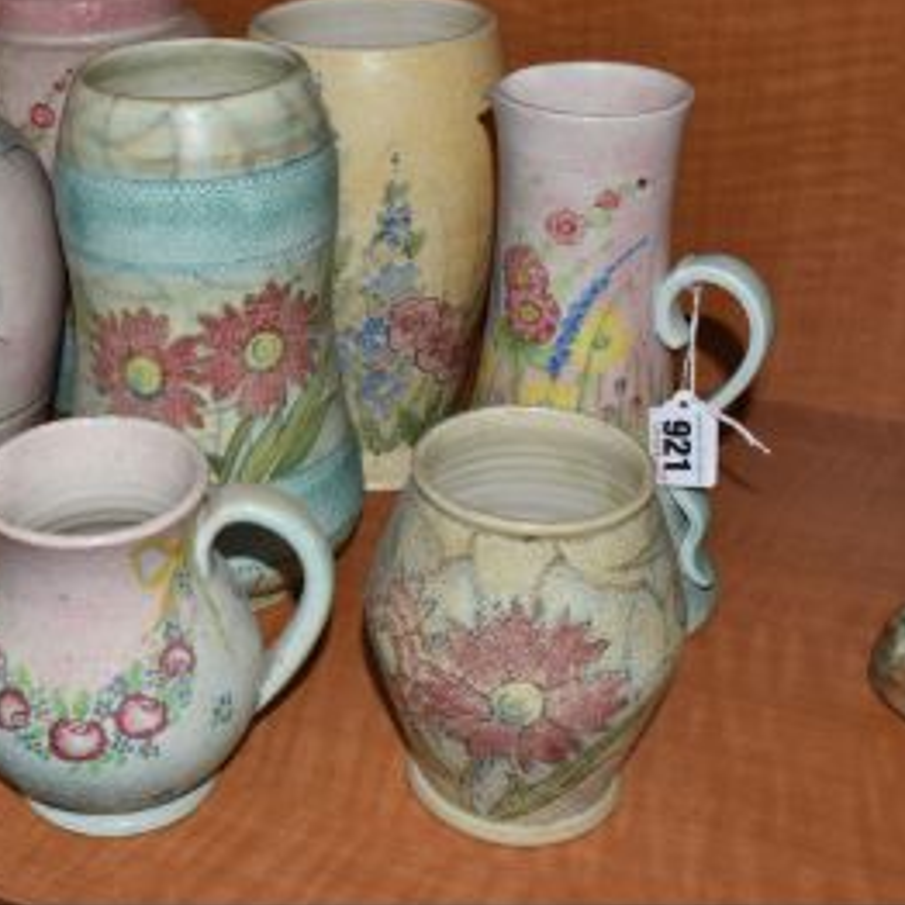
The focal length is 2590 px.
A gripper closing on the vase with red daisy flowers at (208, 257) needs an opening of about eleven centimetres.
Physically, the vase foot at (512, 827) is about eight centimetres in length.
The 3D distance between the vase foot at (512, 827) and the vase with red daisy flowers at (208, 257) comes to twenty-six centimetres.
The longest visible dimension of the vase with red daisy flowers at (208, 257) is twenty-one centimetres.
